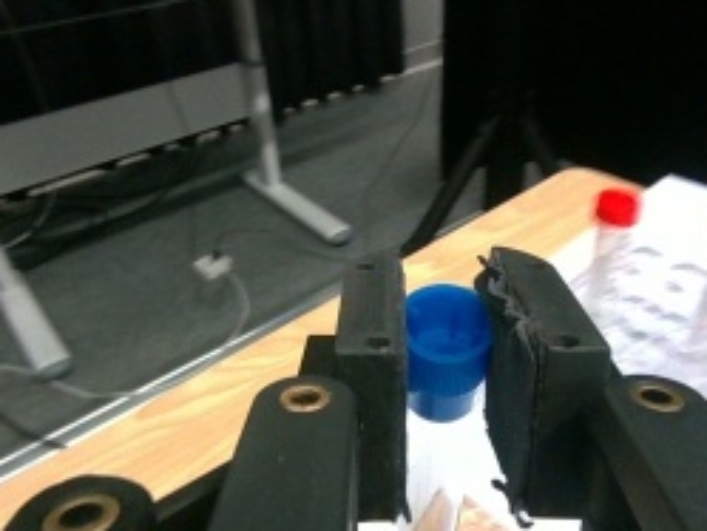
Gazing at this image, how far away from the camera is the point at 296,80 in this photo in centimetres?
231.8

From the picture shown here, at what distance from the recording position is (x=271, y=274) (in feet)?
5.051

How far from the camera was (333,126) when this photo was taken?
229.8 centimetres

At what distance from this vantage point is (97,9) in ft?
5.763

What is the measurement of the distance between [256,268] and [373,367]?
4.958 ft

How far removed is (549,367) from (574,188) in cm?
55.9

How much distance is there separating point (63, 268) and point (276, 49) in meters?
1.078

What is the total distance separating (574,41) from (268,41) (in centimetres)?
120.3

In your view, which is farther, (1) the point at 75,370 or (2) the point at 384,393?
(1) the point at 75,370

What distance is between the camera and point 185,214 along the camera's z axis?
71.68 inches

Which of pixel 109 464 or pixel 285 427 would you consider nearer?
pixel 285 427

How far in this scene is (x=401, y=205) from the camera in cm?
178.2

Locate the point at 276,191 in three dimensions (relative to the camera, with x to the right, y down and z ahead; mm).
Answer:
(-219, -213, 1810)

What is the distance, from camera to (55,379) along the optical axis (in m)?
1.292

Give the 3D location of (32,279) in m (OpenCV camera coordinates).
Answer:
(-0.809, 0.037, 1.601)

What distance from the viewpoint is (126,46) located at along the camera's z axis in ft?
6.047

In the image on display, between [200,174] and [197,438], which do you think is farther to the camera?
[200,174]

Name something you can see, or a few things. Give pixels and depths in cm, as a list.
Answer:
- blue cap (444,339): 9.5 cm
